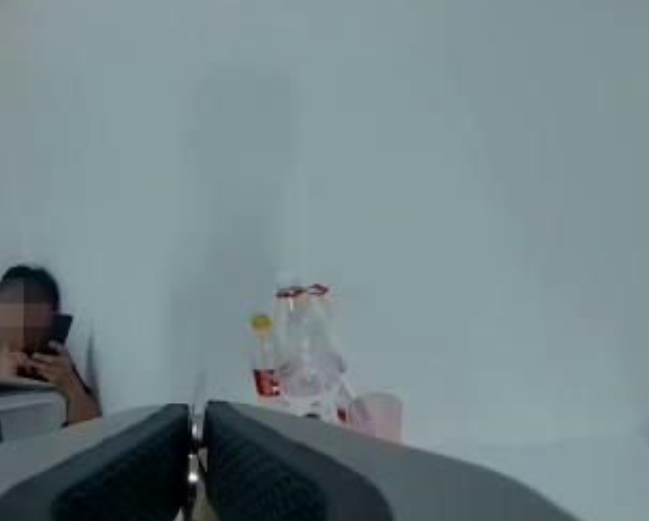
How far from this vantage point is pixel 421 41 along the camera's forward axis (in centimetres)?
30.9

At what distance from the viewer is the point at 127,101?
1.547ft

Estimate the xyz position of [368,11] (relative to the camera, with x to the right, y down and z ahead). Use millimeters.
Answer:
(65, -261, 309)

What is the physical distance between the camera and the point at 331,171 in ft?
1.333

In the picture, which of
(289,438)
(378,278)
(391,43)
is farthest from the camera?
(378,278)

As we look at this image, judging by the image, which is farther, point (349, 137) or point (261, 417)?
point (349, 137)

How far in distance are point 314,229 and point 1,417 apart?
1.265 ft

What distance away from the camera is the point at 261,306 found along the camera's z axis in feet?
1.604

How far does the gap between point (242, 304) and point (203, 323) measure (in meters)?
0.090

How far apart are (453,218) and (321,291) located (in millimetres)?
189

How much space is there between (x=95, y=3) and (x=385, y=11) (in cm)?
53.7

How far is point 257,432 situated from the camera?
3.50 inches

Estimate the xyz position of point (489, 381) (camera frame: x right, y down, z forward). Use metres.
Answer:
(0.212, 0.146, 0.406)

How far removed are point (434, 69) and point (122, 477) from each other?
15.66 inches

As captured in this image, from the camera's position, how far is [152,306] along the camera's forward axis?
0.549m

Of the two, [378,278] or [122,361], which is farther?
[122,361]

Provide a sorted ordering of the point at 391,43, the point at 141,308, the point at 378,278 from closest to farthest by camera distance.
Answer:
the point at 391,43, the point at 378,278, the point at 141,308

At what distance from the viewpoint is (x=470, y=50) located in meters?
0.298

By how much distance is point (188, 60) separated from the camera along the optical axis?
1.346 ft

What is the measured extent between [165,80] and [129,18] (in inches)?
5.60

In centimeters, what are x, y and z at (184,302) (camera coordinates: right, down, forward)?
(-24.0, 7.6, 52.7)

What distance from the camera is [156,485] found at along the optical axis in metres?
0.074
